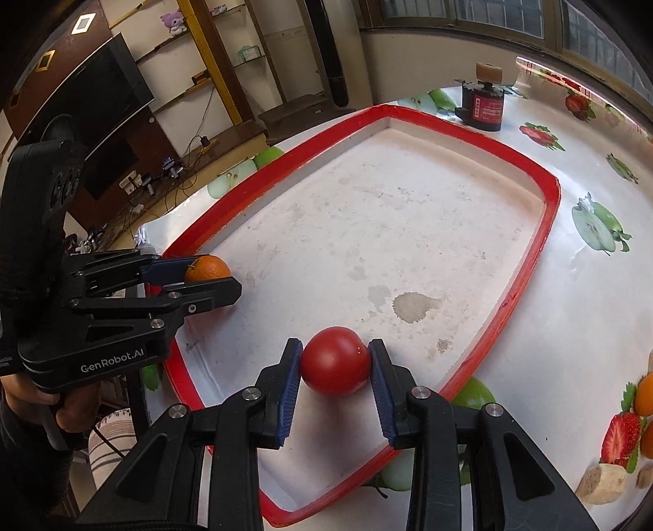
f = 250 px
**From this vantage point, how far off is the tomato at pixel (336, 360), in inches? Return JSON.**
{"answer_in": 4.0}

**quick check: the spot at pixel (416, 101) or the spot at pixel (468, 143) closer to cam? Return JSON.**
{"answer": "spot at pixel (468, 143)"}

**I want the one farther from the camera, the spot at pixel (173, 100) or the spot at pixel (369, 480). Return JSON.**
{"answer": "spot at pixel (173, 100)"}

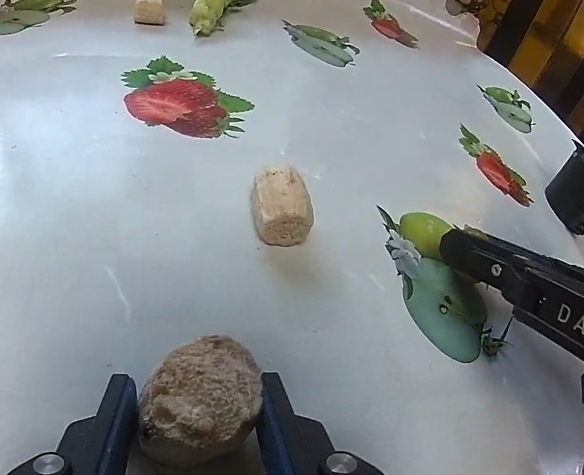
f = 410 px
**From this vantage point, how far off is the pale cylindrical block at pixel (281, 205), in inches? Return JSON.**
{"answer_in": 6.4}

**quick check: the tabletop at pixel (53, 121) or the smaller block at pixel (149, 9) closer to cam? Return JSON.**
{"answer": "tabletop"}

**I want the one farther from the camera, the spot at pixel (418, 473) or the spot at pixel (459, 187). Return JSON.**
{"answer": "spot at pixel (459, 187)"}

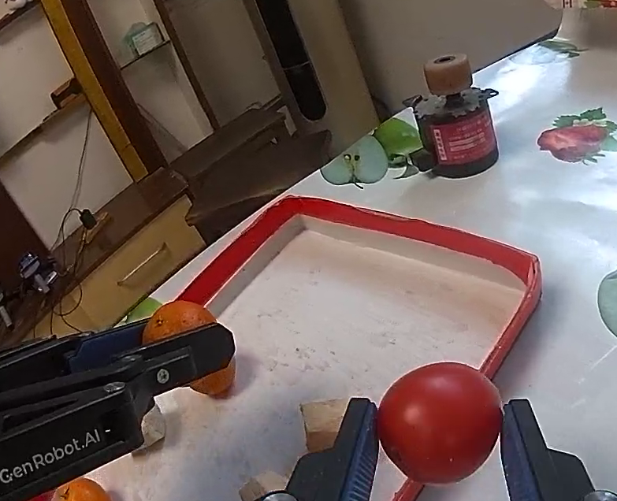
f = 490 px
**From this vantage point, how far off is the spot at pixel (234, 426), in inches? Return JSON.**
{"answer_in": 10.1}

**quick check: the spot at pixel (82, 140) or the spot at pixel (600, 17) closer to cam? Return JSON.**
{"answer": "spot at pixel (600, 17)"}

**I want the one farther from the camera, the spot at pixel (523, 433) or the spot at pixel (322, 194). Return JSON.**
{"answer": "spot at pixel (322, 194)"}

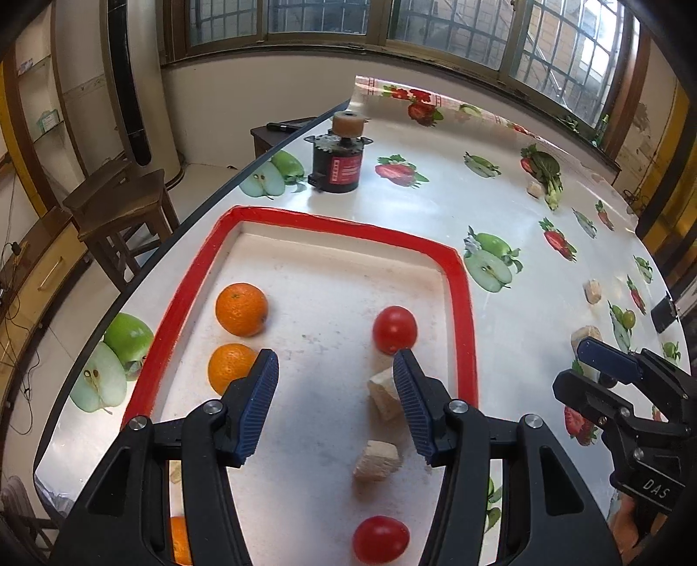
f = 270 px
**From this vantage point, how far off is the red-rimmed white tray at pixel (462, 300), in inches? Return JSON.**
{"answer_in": 7.6}

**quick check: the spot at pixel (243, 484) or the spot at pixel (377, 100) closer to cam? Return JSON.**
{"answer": "spot at pixel (243, 484)"}

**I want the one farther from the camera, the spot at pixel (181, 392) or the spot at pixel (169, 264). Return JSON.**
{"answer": "spot at pixel (169, 264)"}

